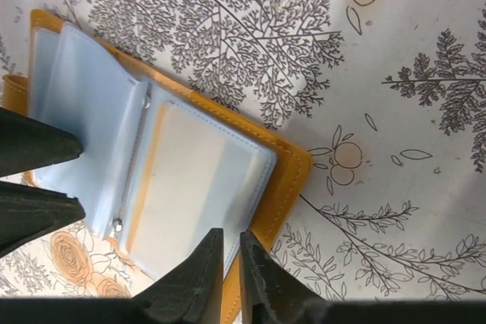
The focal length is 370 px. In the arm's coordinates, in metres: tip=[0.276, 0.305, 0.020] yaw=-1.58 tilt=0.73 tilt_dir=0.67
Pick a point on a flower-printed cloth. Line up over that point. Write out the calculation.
Flower-printed cloth: pixel (421, 78)
Where the gripper would land: (240, 229)
Gap right in the picture ≈ 0.060 m
Gap up in the picture ≈ 0.062 m
Picture right, in the arm's axes = (cos(yaw), sin(yaw)) = (cos(-1.58), sin(-1.58)) = (-0.009, -1.000)
Picture up, in the arm's axes = (-sin(yaw), cos(yaw)) = (1.000, -0.009)
Move = gap right × picture right + gap up × picture up = 0.060 × (-0.009, -1.000) + 0.062 × (1.000, -0.009) = (0.061, -0.061) m
New position = tip + move = (0.276, 0.305) + (0.061, -0.061) = (0.337, 0.244) m
Distance to move = √(0.061² + (-0.061)²) = 0.086 m
Lined up before moving (within 0.02 m)? 0.086 ≥ 0.02, so no
